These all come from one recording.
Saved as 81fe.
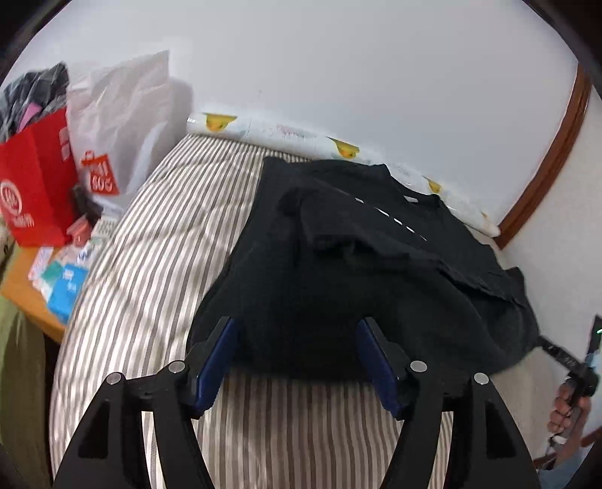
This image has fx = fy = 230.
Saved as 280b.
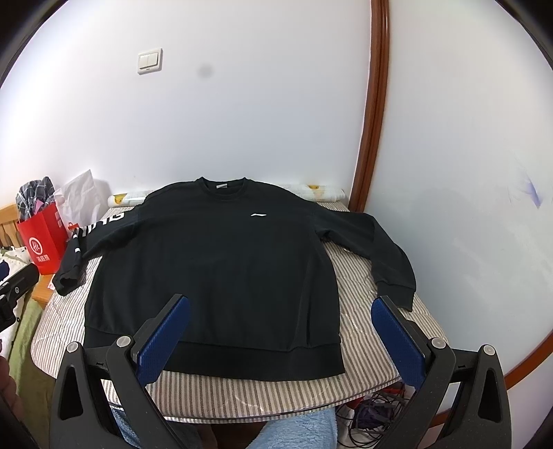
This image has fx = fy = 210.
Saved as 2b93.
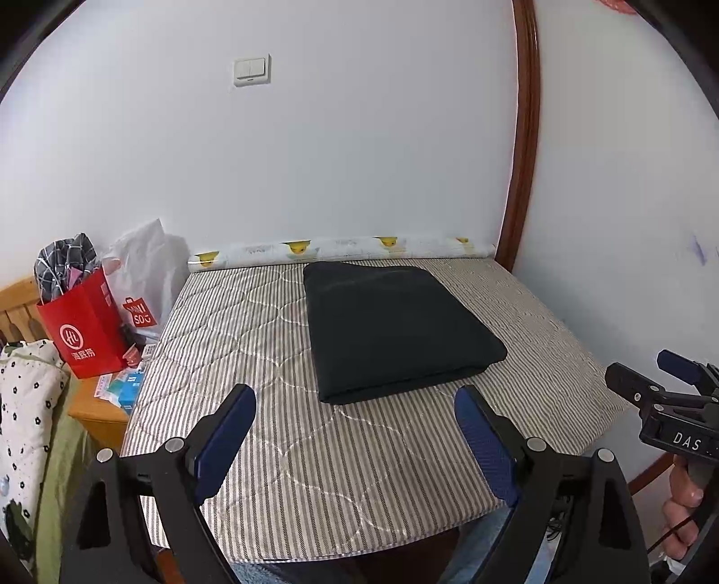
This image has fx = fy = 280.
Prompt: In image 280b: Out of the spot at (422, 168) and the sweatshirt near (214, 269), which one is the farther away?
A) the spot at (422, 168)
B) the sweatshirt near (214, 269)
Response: A)

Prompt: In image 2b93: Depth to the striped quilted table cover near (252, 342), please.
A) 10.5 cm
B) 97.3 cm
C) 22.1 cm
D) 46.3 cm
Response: D)

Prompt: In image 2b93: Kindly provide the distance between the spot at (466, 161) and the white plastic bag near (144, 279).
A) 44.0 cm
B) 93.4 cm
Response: B)

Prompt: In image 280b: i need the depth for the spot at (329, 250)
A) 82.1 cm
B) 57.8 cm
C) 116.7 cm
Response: B)

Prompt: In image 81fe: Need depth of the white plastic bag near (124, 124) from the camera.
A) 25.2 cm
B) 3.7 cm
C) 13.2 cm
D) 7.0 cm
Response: A)

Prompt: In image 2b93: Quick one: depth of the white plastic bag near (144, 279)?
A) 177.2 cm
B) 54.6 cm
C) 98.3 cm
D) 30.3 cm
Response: B)

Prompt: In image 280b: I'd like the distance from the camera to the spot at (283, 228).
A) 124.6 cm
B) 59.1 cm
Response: B)

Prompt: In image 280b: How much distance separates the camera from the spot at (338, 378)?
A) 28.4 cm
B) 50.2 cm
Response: A)

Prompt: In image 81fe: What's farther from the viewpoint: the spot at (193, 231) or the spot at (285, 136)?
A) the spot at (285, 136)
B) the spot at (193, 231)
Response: A)

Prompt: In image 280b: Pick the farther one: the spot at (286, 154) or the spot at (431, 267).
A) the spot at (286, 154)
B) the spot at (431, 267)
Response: A)

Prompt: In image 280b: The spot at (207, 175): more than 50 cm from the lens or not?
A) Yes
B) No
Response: A)

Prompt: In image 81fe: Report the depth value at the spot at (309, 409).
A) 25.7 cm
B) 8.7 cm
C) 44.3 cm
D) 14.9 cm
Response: D)

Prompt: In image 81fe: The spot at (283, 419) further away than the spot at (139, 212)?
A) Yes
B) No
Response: B)

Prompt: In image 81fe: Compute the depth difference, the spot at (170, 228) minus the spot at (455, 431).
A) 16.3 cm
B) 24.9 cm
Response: A)

